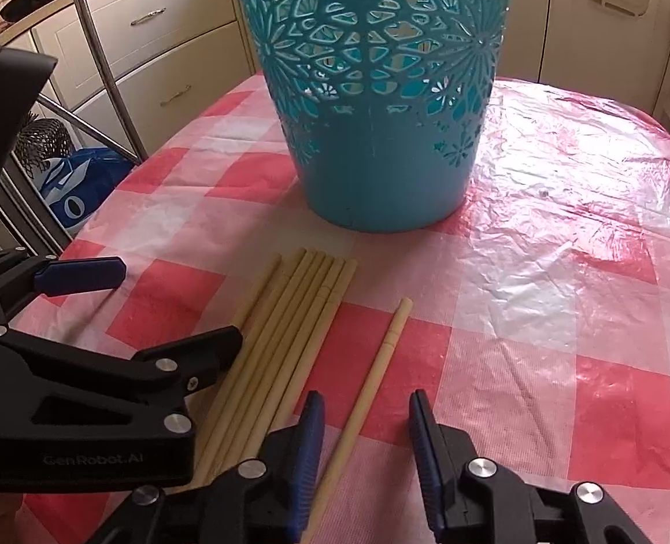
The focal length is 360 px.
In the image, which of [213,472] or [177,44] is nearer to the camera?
[213,472]

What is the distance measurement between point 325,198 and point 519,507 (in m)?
0.160

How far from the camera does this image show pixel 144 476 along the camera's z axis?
7.0 centimetres

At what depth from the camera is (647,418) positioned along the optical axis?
0.096m

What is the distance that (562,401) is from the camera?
112 millimetres

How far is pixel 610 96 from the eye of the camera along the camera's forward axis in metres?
0.716

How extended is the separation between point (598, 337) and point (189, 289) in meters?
0.203

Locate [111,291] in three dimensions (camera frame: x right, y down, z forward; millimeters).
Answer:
(-137, 7, 187)

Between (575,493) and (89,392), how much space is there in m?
0.121

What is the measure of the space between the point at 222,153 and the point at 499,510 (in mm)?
285

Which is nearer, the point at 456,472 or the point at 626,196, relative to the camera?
the point at 456,472

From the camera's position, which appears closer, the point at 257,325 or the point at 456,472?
the point at 456,472

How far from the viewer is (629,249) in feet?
0.505

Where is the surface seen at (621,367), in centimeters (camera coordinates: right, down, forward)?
(12.5, 3.8, 11.4)

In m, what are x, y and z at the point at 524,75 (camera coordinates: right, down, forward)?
(0.549, -0.622, 0.850)

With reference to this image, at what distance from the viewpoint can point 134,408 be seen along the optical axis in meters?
0.076

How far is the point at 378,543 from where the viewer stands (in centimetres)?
9.2

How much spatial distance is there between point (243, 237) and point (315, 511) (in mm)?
147

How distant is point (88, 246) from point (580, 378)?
0.313m

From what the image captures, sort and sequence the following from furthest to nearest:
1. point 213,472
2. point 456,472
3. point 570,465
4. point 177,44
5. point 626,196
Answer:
point 177,44 → point 626,196 → point 213,472 → point 570,465 → point 456,472

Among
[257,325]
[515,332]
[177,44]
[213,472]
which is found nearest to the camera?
[213,472]

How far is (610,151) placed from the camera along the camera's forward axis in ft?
0.711

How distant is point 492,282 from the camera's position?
0.155 meters
